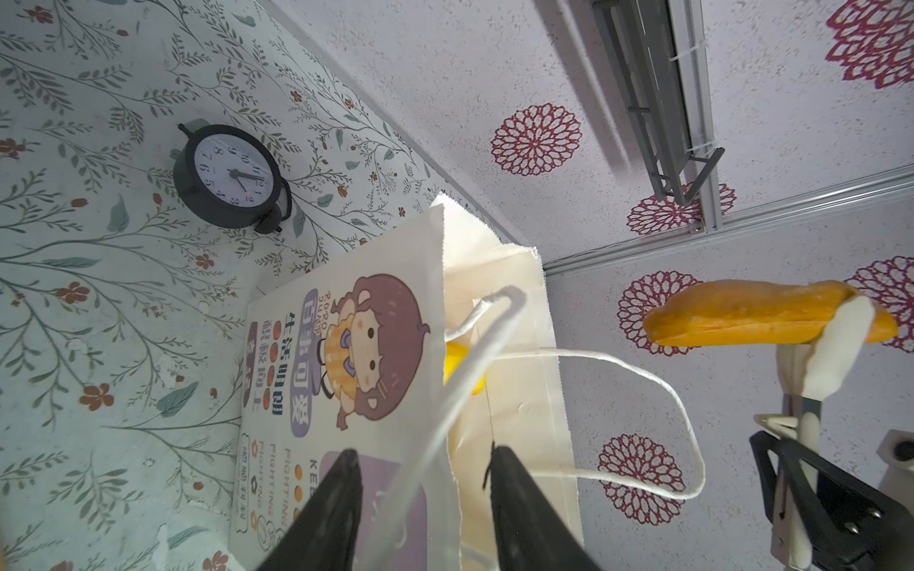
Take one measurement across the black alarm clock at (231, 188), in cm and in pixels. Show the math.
Physical size ≈ 9.6 cm
Endpoints: (228, 227), (238, 128)
Size in pixels = √((238 - 228)² + (227 - 128)²) = 100 px
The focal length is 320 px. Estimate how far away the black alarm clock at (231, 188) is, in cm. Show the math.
Depth = focal length × physical size / size in pixels = 320 × 9.6 / 100 = 30.7 cm
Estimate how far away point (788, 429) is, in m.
0.295
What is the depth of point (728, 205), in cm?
72.7
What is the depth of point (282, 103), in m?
0.413
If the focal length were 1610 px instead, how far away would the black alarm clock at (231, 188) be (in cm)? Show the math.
Depth = focal length × physical size / size in pixels = 1610 × 9.6 / 100 = 154.6 cm
